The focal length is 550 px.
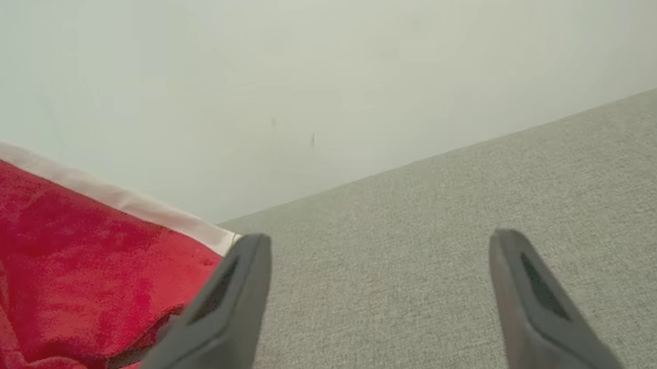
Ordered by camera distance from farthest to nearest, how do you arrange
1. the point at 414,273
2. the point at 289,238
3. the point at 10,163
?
the point at 289,238 > the point at 10,163 > the point at 414,273

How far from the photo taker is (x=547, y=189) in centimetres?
33.3

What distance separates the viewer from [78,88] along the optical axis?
66.8 centimetres

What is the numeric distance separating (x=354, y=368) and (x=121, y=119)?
0.513m

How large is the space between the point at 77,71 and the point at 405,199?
444 millimetres

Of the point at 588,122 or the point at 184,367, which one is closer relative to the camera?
the point at 184,367

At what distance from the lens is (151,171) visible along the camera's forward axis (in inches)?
27.43

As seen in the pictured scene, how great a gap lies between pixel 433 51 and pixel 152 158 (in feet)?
1.164

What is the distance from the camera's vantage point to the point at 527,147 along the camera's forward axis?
0.407 meters

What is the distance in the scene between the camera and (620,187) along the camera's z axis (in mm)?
304

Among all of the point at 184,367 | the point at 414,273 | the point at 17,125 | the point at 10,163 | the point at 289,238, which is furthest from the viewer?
the point at 17,125

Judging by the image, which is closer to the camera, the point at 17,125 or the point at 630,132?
the point at 630,132

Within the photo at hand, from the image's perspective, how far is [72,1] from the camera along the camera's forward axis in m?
0.630

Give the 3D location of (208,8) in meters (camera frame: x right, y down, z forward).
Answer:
(-0.123, -0.184, 0.613)

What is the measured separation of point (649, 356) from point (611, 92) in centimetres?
46.3

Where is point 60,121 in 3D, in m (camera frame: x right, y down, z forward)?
(-0.309, -0.072, 0.687)

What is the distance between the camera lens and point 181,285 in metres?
0.357

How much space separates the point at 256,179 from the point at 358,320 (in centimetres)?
41.8

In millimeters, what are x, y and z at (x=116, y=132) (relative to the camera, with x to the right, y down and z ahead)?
(-244, -59, 682)

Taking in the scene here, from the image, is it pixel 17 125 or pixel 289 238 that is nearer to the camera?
pixel 289 238

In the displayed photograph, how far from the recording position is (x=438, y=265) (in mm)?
302

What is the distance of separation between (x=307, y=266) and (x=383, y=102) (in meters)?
0.313

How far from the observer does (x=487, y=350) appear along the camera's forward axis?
232mm
